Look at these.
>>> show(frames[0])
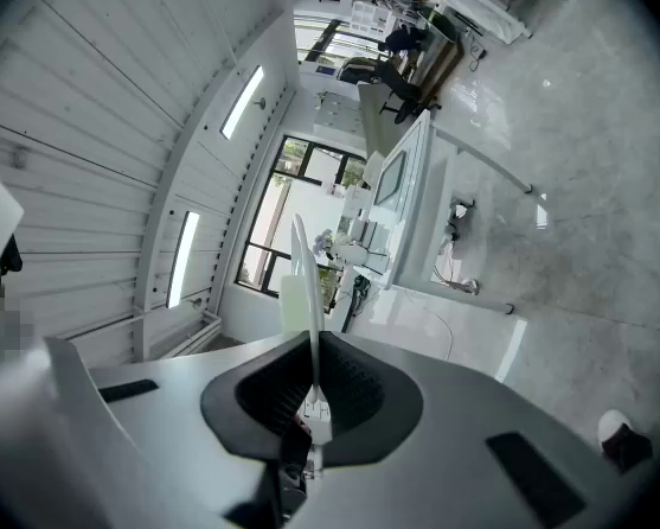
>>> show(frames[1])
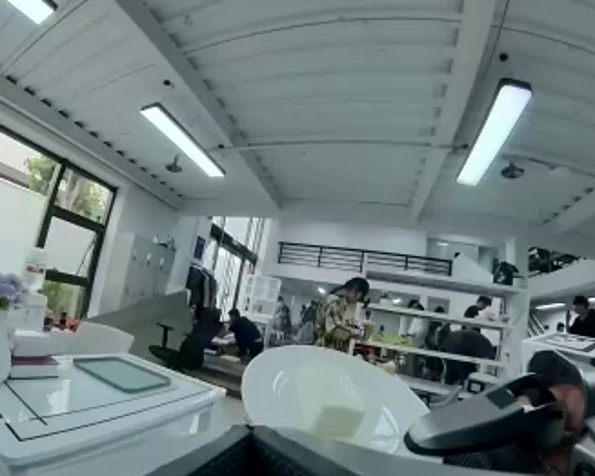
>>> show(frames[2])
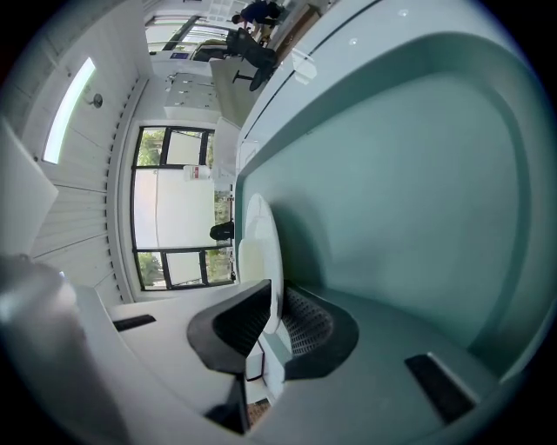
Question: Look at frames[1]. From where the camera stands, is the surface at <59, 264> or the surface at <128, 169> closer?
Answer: the surface at <59, 264>

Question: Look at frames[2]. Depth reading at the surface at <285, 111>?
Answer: about 0.13 m

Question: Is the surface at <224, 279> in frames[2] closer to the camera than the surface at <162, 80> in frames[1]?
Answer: no

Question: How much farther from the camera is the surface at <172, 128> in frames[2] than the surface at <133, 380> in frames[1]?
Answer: 1.32 m

